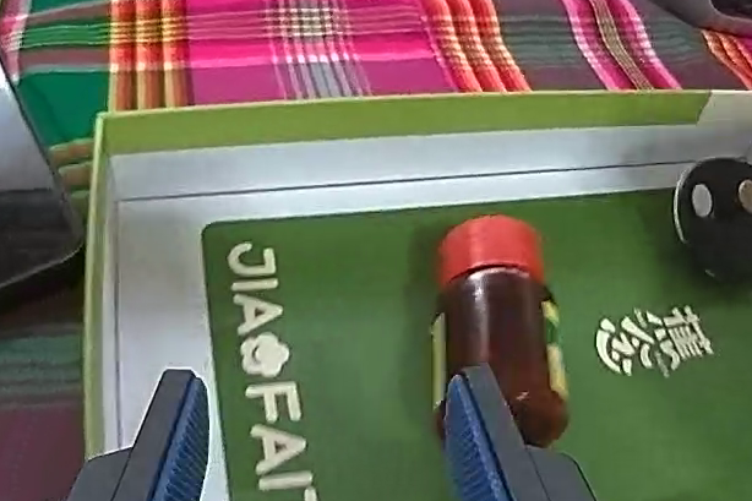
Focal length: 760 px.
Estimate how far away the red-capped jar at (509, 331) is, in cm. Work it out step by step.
Physical span: about 2.9 cm
Edges: (436, 340), (557, 326)
Span in the image = sqrt((557 - 436)^2 + (340 - 326)^2) = 122 px
Distance from the camera = focal length * physical span / span in the image = 760 * 2.9 / 122 = 18.1 cm
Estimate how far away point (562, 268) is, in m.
0.22
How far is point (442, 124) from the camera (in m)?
0.23
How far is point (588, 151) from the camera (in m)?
0.25
